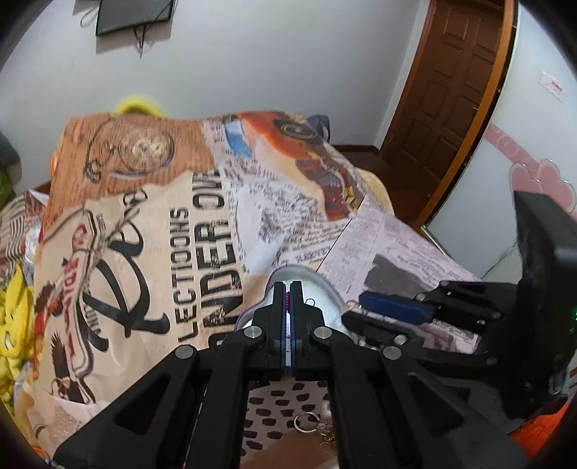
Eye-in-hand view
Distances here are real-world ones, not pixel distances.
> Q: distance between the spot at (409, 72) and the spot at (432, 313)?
Close to 2.175m.
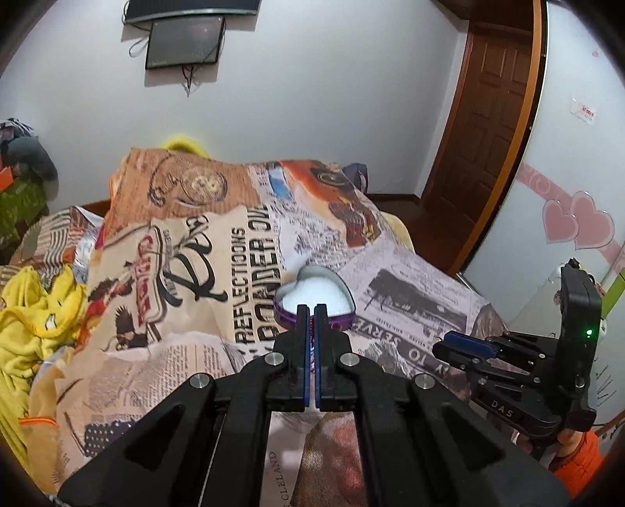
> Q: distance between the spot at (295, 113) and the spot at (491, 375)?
Close to 1.534m.
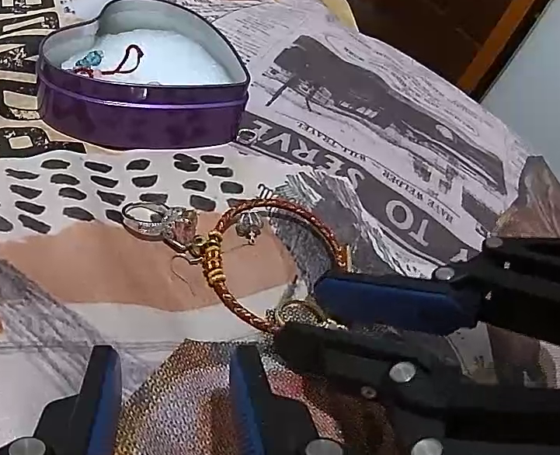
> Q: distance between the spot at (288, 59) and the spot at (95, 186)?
Close to 0.172m.
